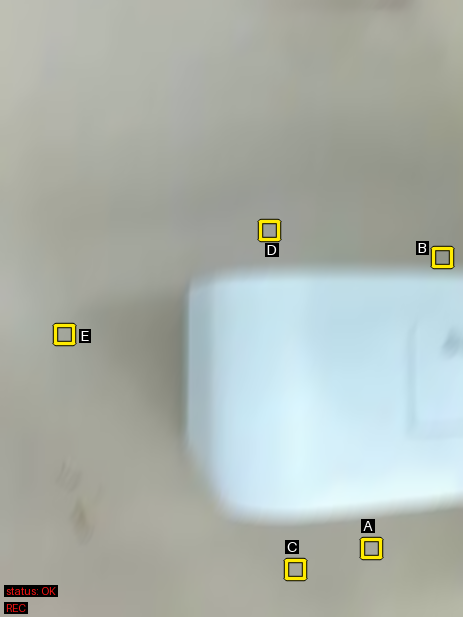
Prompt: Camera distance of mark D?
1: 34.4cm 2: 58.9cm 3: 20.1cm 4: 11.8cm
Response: 3: 20.1cm

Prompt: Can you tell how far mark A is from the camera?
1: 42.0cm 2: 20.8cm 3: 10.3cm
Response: 2: 20.8cm

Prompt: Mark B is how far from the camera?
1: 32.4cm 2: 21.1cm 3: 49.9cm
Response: 2: 21.1cm

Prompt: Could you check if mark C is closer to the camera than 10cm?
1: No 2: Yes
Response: 1: No

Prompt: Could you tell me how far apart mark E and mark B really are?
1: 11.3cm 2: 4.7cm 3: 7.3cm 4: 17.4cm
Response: 1: 11.3cm

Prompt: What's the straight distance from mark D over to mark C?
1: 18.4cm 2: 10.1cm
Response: 2: 10.1cm

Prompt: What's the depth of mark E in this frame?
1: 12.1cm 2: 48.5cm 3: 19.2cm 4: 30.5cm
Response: 3: 19.2cm

